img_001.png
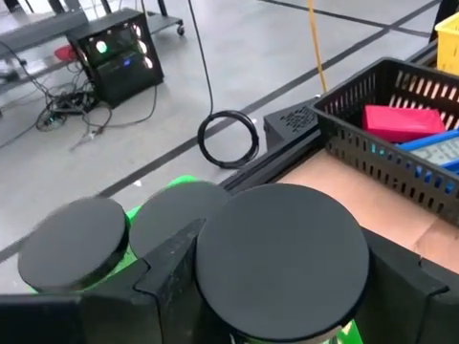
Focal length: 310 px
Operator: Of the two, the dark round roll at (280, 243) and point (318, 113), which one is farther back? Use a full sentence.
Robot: Between point (318, 113) and the dark round roll at (280, 243), the one that lies farther from the camera is point (318, 113).
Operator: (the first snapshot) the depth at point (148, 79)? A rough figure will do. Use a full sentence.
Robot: Seen from the camera, point (148, 79) lies at a depth of 88 inches.
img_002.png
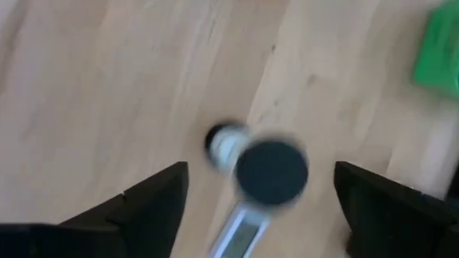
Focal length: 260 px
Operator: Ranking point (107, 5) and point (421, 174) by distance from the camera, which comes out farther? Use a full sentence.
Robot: Depth comparison of point (107, 5) and point (421, 174): the farther is point (421, 174).
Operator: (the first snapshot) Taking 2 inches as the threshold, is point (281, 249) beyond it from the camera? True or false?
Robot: true
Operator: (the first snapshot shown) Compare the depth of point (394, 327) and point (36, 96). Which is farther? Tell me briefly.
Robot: For point (394, 327) versus point (36, 96), the deeper object is point (36, 96).
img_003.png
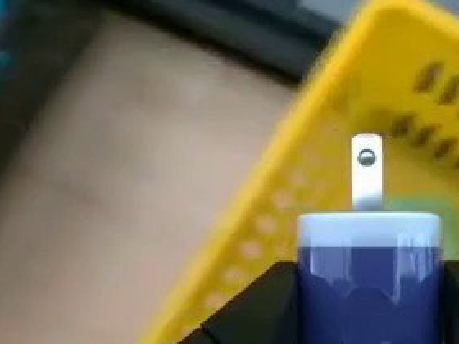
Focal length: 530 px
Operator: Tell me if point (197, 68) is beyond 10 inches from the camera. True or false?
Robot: false
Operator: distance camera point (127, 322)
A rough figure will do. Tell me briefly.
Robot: Point (127, 322) appears at a camera distance of 7 inches.
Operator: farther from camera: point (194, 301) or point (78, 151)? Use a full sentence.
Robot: Of point (194, 301) and point (78, 151), the one sitting further away is point (78, 151).
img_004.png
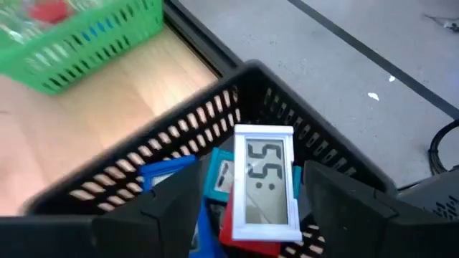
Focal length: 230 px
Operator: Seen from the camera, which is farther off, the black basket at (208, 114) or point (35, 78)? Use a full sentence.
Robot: Of the two, the black basket at (208, 114) and point (35, 78), the farther is point (35, 78).
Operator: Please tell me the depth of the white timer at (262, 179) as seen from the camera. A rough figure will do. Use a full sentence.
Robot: The z-distance from the camera to the white timer at (262, 179) is 5 inches.
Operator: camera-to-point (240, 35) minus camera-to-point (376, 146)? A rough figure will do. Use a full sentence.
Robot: The depth offset of point (240, 35) relative to point (376, 146) is 13 inches.
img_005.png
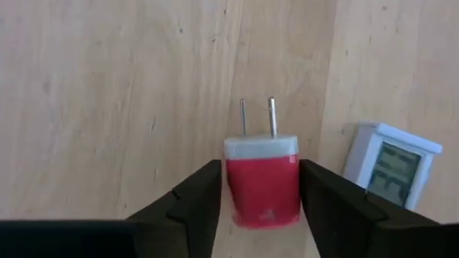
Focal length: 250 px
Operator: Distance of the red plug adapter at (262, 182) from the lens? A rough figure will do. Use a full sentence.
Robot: Along the camera's viewing axis, the red plug adapter at (262, 182) is 4 inches out.
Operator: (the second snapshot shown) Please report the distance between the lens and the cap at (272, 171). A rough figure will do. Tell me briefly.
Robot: The depth of the cap at (272, 171) is 6 inches.
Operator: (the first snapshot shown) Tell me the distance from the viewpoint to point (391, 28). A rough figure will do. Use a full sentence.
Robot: Seen from the camera, point (391, 28) lies at a depth of 90 inches.
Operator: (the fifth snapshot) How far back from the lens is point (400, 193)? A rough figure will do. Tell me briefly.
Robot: The depth of point (400, 193) is 5 inches.
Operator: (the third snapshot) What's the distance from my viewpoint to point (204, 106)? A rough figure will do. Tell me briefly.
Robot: The camera is separated from point (204, 106) by 7 inches.
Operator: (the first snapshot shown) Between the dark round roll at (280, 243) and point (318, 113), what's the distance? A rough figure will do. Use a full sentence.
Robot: The dark round roll at (280, 243) and point (318, 113) sit about 8 inches from each other.
